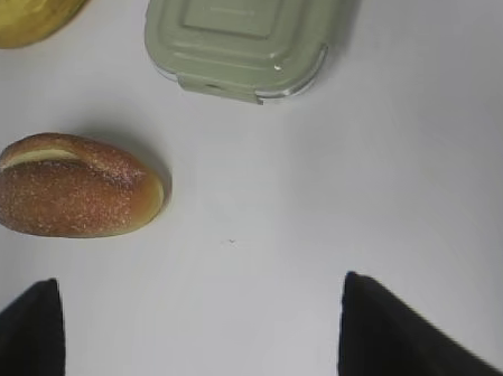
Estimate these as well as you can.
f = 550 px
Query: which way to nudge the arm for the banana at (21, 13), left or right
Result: From what I can see, left.
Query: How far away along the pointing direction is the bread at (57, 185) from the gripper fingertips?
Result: Around 18.7 centimetres to go.
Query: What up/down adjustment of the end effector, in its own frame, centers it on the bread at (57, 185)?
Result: In the gripper's own frame, the vertical correction needed to align with the bread at (57, 185) is 4.6 centimetres down.
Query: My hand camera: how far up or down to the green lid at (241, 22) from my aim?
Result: Target offset 4.0 centimetres up.
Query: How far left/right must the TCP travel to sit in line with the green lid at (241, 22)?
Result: Roughly 2.5 centimetres to the right for the green lid at (241, 22).
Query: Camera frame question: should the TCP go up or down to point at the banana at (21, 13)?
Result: Shift up, then it points at the banana at (21, 13).
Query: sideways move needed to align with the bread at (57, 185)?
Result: Around 7.7 centimetres to the left.
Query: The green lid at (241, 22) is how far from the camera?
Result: The depth is 27.9 centimetres.
